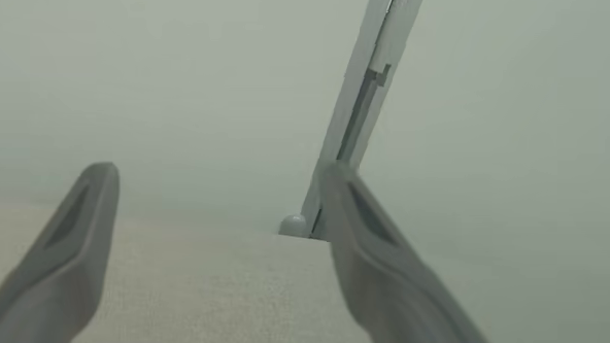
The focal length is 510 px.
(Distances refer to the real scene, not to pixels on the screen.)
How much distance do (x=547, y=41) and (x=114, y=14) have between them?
2.028ft

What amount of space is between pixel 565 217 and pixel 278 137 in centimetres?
53.3

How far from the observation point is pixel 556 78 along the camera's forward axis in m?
0.813

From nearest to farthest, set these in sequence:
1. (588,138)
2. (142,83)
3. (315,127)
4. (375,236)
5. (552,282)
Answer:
(375,236) < (552,282) < (142,83) < (315,127) < (588,138)

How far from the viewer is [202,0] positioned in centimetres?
63.6

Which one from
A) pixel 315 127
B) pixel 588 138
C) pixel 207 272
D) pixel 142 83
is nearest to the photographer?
pixel 207 272

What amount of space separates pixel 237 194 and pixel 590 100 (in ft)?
1.863

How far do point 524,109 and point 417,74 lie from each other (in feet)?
0.620

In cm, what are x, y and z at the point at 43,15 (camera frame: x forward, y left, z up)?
(59.2, 33.0, 19.8)

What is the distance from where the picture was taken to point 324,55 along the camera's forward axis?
713mm

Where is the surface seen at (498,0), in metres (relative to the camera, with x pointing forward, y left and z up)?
(0.736, -0.268, 0.240)

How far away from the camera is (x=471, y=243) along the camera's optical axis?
0.926 m

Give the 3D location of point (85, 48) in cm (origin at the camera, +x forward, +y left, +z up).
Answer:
(62.3, 28.7, 16.1)

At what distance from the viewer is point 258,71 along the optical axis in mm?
699

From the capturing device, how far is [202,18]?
646 mm

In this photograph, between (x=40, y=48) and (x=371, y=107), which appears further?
(x=371, y=107)

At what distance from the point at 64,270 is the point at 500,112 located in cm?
82.4

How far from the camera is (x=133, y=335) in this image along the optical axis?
32.1 centimetres

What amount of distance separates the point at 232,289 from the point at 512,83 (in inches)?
23.14

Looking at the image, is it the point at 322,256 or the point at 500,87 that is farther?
the point at 500,87

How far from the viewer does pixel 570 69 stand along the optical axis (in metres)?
0.810

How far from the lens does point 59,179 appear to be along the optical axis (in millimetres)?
693

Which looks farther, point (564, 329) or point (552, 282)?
point (552, 282)
